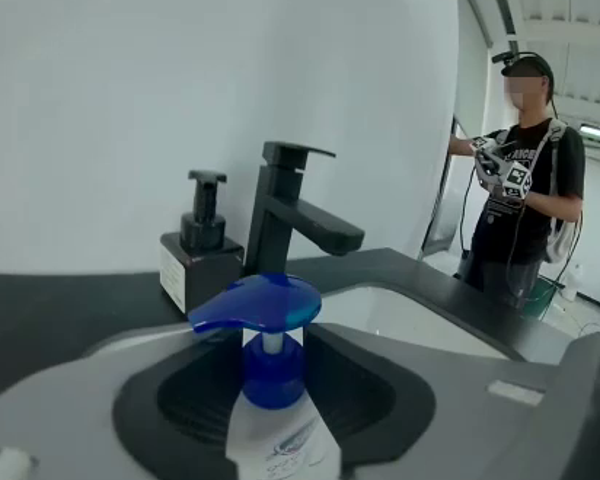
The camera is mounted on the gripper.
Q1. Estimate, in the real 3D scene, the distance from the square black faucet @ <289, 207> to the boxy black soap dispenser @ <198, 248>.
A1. ~3.6 in.

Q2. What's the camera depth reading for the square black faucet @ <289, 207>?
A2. ~7.8 in.

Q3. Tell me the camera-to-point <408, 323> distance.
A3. ~13.3 in.

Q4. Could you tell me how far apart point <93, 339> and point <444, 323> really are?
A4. ~16.9 in.

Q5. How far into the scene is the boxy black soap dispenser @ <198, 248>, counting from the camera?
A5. ~7.5 in.

